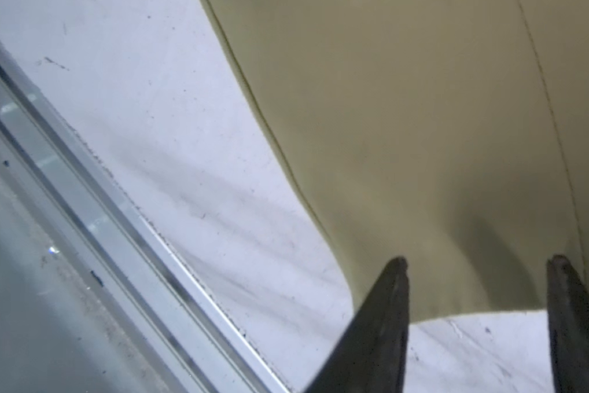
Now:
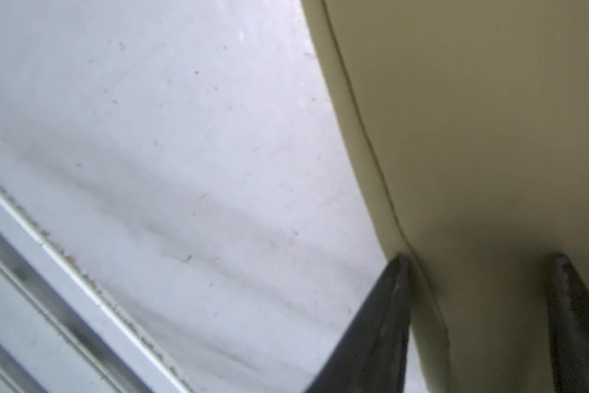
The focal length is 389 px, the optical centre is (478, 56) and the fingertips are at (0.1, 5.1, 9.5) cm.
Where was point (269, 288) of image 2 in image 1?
[247, 232]
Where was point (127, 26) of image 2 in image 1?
[150, 69]
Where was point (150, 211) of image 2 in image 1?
[180, 186]
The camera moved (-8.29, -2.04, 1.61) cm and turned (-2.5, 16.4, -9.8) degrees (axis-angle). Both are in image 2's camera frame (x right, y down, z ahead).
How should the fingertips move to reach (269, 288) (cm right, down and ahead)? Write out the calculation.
In image 1: (247, 232)
Lens distortion: small
With the camera's turn undone = (247, 232) rotated by (2.5, -16.4, 9.8) degrees = (31, 194)
Shift in x = 31 - 269 = -238 px
Pixels from centre = 31 - 478 = -447 px
Depth = (focal length · move right - pixels from centre · move ahead) / shift = (389 · (-8.29) - (-447) · 1.61) / (-238) = (-3224.81 - (-719.67)) / (-238) = -2505.14 / (-238) = 10.5 cm
Right of the camera ≈ -5.7 cm
Down from the camera ≈ 5.9 cm
Offset = (right, down, depth) - fingertips = (-5.7, 5.9, 10.5) - (0.1, 5.1, 9.5) = (-5.8, 0.8, 1.0) cm
Would closing now pinch that exact spot? no
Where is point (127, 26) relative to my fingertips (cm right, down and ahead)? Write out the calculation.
In image 1: (150, 69)
Lens distortion: small
With the camera's turn undone = (150, 69) rotated by (2.5, -16.4, 9.8) degrees = (-106, -36)
Shift in x = -106 - 127 = -233 px
Pixels from centre = -106 - 478 = -584 px
Depth = (focal length · move right - pixels from centre · move ahead) / shift = (389 · (-8.29) - (-584) · 1.61) / (-233) = (-3224.81 - (-940.24)) / (-233) = -2284.57 / (-233) = 9.8 cm
Right of the camera = (x - centre x) · depth / focal length = (127 - 478) · 9.8 / 389 = -8.8 cm
Down from the camera = (y - centre y) · depth / focal length = (26 - 56) · 9.8 / 389 = -0.8 cm
Offset = (right, down, depth) - fingertips = (-8.8, -0.8, 9.8) - (0.1, 5.1, 9.5) = (-8.9, -5.9, 0.3) cm
Would closing now pinch that exact spot? no
